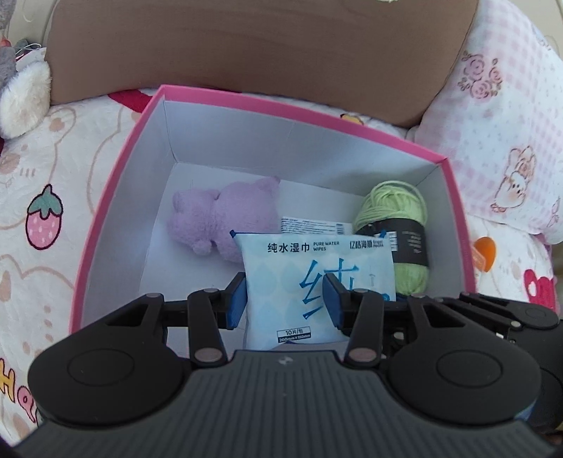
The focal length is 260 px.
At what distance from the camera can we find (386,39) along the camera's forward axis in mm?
262

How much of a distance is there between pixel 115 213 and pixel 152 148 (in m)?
0.078

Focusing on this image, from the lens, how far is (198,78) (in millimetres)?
305

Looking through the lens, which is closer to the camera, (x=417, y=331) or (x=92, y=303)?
(x=417, y=331)

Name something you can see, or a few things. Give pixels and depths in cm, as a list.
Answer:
- wipes pack [317,282]: 14.7 cm
- pink box [116,197]: 15.2 cm

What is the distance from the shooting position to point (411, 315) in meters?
0.077

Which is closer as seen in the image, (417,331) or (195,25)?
(417,331)

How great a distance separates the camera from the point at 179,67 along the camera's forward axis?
28.6 cm

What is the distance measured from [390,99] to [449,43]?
139 mm

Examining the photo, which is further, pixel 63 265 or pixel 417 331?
pixel 63 265

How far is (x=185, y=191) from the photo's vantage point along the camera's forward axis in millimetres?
233

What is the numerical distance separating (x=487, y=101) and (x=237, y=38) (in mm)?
368

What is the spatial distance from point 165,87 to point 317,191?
198 mm

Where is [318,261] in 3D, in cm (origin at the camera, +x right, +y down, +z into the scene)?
(2.0, 2.7, 15.1)

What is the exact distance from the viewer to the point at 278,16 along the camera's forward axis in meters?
0.242

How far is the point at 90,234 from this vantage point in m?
0.124

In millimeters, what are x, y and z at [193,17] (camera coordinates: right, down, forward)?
(-108, -235, 230)

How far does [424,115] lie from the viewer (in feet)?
1.151
